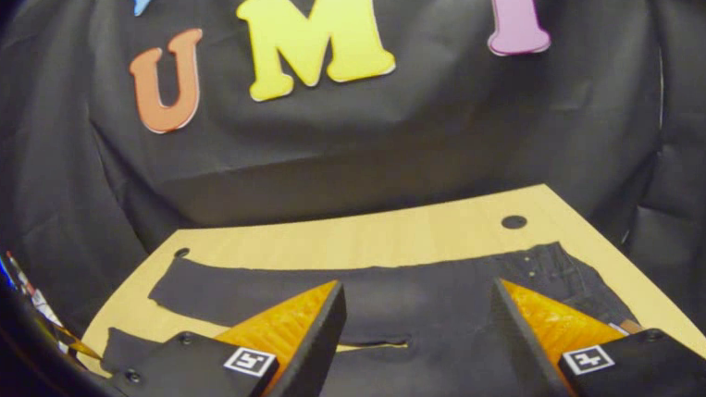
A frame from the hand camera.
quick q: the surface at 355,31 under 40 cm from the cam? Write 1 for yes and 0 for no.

0

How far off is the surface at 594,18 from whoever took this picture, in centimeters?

41 cm

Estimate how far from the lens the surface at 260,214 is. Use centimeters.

84 cm

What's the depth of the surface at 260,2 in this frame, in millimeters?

556 mm

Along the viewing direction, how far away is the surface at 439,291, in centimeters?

42 cm

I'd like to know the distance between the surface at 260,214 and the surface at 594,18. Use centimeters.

110 cm

